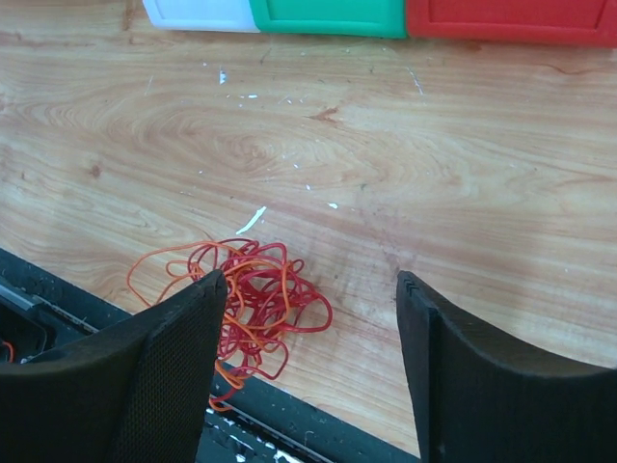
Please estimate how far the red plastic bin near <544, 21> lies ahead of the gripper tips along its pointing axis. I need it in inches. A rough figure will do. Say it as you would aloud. Six inches.
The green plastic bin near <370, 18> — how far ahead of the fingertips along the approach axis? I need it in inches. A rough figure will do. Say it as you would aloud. Eight inches.
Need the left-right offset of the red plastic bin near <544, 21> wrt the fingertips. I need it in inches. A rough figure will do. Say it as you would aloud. Five inches right.
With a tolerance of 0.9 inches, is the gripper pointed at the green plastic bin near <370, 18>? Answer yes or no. No.
